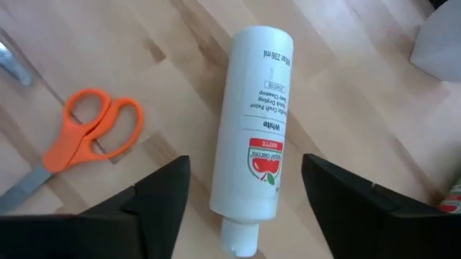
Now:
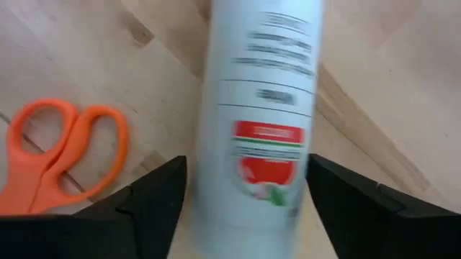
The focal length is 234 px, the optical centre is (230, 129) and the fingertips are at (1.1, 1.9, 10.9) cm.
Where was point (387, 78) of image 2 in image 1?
[319, 106]
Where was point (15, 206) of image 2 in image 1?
[61, 156]
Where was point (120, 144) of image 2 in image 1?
[137, 126]
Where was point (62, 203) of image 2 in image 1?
[91, 159]
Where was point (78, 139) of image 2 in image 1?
[109, 118]
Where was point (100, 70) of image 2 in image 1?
[128, 75]
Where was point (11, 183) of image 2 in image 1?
[61, 141]
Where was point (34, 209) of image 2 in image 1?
[73, 161]
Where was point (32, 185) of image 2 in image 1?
[73, 145]
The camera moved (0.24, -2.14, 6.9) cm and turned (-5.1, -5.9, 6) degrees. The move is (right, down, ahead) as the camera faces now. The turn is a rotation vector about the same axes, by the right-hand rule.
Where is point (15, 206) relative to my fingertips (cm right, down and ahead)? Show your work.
In image 1: (61, 156)
Lens distortion: small
With the camera's turn undone = (61, 156) rotated by (5.1, 5.9, -6) degrees = (99, 149)
Parallax in x = 99 - 15 = 84 px
Pixels from centre = 99 - 230 = -131 px
Depth = (focal length * move right - pixels from centre * move ahead) / parallax = (234 * 0.24 - (-131) * 6.9) / 84 = (56.16 - (-903.9)) / 84 = 960.06 / 84 = 11.4 cm
Right of the camera = (x - centre x) * depth / focal length = (15 - 230) * 11.4 / 234 = -10.5 cm
Down from the camera = (y - centre y) * depth / focal length = (206 - 129) * 11.4 / 234 = 3.8 cm
From the fingertips = (right, down, depth) - fingertips = (-10.5, 3.8, 11.4) - (1.1, 1.9, 10.9) = (-11.6, 1.9, 0.5) cm
Is that point where the fingertips would close? no
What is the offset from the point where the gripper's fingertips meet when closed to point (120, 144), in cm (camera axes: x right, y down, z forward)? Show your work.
In image 1: (137, 126)
Lens distortion: small
With the camera's turn undone = (137, 126) rotated by (5.1, 5.9, -6) degrees = (163, 114)
Parallax in x = 163 - 120 = 43 px
Pixels from centre = 163 - 230 = -67 px
Depth = (focal length * move right - pixels from centre * move ahead) / parallax = (234 * 0.24 - (-67) * 6.9) / 43 = (56.16 - (-462.3)) / 43 = 518.46 / 43 = 12.1 cm
Right of the camera = (x - centre x) * depth / focal length = (120 - 230) * 12.1 / 234 = -5.7 cm
Down from the camera = (y - centre y) * depth / focal length = (144 - 129) * 12.1 / 234 = 0.8 cm
From the fingertips = (right, down, depth) - fingertips = (-5.7, 0.8, 12.1) - (1.1, 1.9, 10.9) = (-6.8, -1.1, 1.2) cm
Is that point where the fingertips would close? no
